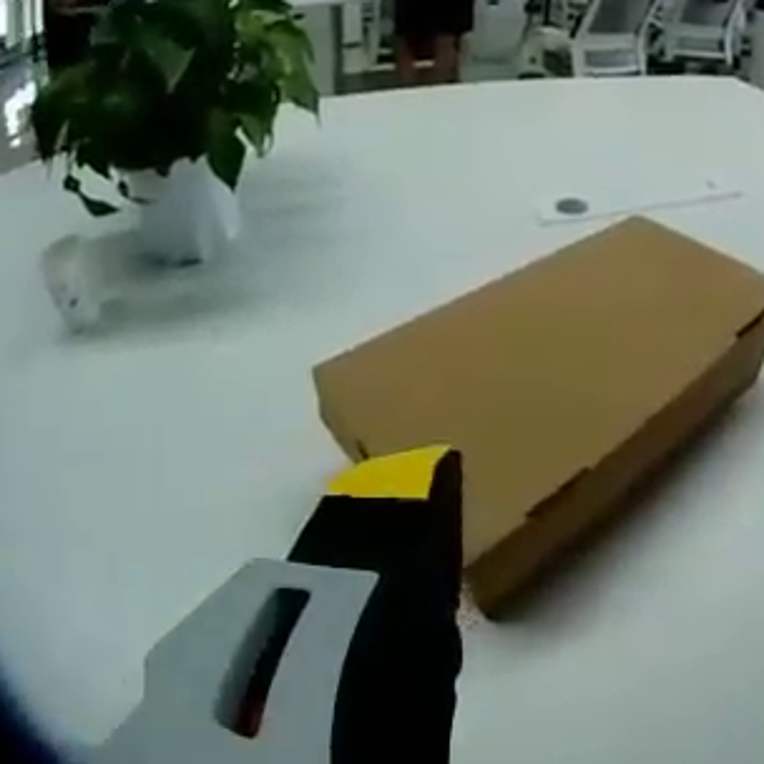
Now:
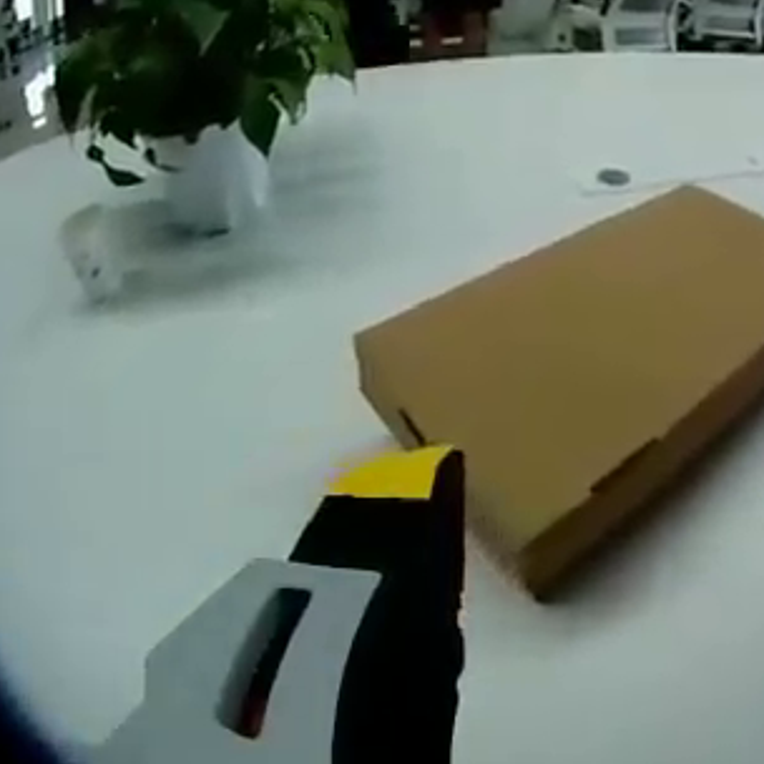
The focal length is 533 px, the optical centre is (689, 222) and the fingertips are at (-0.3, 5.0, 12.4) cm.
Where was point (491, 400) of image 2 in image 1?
[444, 427]
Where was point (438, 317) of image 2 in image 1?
[395, 349]
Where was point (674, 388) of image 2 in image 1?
[610, 418]
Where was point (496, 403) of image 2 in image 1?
[449, 430]
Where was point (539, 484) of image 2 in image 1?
[480, 508]
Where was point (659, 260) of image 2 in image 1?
[604, 291]
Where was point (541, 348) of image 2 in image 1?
[487, 379]
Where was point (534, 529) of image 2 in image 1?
[475, 552]
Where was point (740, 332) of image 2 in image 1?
[678, 362]
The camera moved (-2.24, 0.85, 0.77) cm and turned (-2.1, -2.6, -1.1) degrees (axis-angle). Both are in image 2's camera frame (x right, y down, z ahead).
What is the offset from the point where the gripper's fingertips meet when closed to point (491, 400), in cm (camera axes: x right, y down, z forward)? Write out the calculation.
In image 1: (444, 427)
Lens distortion: too large to triangulate
Estimated depth ≈ 23.0 cm
Right of the camera ≈ -9.4 cm
Down from the camera ≈ 8.4 cm
From the fingertips = (right, down, depth) - fingertips = (-9.4, 8.4, 23.0) - (-0.3, 5.0, 12.4) = (-9.1, 3.4, 10.6) cm
Is that point where the fingertips would close? no
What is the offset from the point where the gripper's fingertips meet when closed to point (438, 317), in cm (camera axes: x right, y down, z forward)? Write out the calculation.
In image 1: (395, 349)
Lens distortion: too large to triangulate
Estimated depth ≈ 27.0 cm
Right of the camera ≈ -14.0 cm
Down from the camera ≈ 5.3 cm
From the fingertips = (right, down, depth) - fingertips = (-14.0, 5.3, 27.0) - (-0.3, 5.0, 12.4) = (-13.7, 0.3, 14.6) cm
Is that point where the fingertips would close? no
